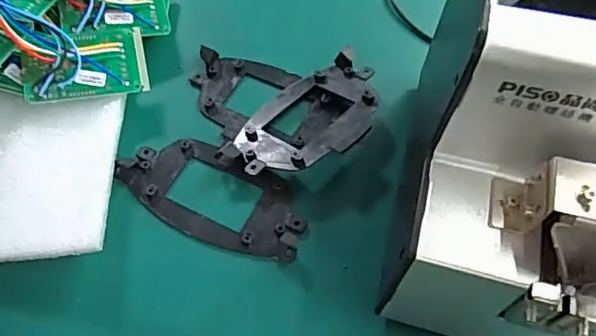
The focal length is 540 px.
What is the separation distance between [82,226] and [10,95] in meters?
0.125

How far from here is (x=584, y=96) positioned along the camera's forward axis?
0.721 feet

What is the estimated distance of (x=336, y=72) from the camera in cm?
39.0

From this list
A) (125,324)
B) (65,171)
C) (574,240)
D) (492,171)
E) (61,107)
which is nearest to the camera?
(574,240)

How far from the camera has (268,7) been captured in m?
0.438

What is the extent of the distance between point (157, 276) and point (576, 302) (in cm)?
20.3

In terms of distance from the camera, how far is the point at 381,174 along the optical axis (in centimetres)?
34.9

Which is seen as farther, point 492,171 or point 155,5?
point 155,5

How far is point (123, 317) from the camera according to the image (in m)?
0.287

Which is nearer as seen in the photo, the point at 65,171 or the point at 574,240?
the point at 574,240

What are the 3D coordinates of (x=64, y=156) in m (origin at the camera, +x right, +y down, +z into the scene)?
(-0.145, -0.008, 0.322)

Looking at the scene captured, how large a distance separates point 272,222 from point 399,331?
92 millimetres

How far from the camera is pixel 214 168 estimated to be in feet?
1.138

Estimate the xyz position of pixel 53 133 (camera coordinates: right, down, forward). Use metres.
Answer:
(-0.158, -0.022, 0.334)

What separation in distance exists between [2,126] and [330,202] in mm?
219

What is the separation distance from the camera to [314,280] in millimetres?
309

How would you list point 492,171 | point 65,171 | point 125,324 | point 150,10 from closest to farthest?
point 492,171
point 125,324
point 65,171
point 150,10

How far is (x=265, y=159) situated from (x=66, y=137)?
0.419ft

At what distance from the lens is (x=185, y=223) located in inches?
12.64

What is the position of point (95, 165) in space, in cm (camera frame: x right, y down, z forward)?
(-12.3, -0.2, 31.8)

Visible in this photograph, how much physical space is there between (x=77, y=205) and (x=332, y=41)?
8.82 inches

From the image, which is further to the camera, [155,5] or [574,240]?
[155,5]

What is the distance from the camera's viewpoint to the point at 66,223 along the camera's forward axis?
0.292m
